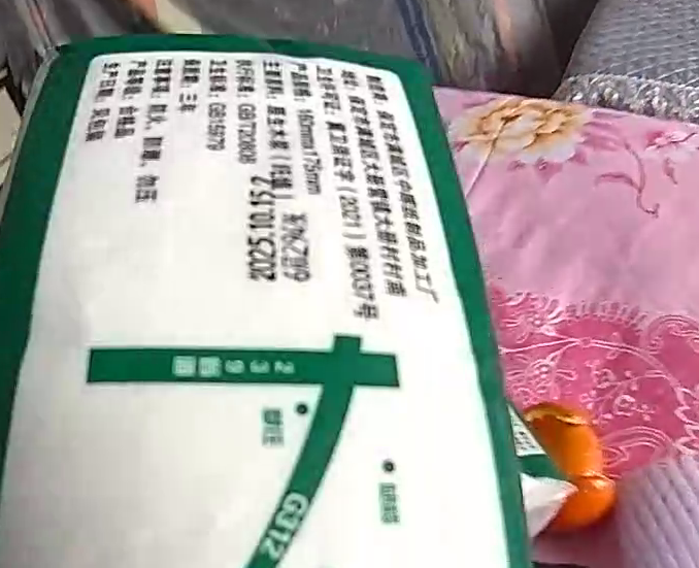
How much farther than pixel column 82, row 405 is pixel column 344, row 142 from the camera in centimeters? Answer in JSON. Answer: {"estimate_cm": 3.7}
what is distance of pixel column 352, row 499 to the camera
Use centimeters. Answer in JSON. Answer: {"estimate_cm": 7.6}
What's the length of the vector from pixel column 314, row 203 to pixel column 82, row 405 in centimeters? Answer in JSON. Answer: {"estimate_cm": 4.8}
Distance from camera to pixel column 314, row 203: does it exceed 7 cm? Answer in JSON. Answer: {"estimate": true}
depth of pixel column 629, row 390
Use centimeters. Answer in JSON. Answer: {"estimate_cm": 32.8}
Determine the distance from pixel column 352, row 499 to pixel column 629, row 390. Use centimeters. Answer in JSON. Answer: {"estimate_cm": 29.9}
